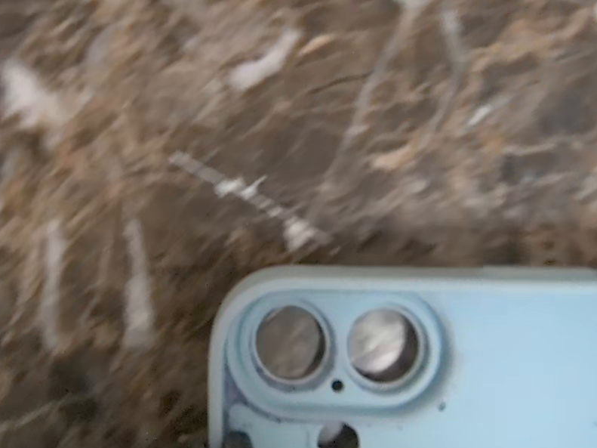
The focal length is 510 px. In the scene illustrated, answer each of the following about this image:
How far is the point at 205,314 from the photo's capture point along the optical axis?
0.328ft

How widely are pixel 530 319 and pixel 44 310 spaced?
3.72 inches

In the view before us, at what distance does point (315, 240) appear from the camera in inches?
4.04

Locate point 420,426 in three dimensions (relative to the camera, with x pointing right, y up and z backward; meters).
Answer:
(0.022, -0.036, -0.108)

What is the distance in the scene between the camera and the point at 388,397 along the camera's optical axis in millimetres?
107

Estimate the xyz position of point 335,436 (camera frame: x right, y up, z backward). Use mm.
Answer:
(6, -38, -106)

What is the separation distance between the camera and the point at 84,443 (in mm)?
98

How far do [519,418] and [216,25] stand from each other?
0.303ft

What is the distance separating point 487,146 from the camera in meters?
0.11

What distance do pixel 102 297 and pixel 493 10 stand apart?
0.305 feet

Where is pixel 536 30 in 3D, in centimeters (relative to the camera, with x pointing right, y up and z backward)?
(4.6, 3.6, -10.7)

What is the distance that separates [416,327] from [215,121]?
0.178 ft

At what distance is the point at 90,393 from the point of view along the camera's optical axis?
0.318 feet

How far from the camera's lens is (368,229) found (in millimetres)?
104

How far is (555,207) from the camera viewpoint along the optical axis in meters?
0.11

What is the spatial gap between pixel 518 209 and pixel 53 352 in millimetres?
95

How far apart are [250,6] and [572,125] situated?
0.220 feet

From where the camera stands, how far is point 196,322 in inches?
3.93
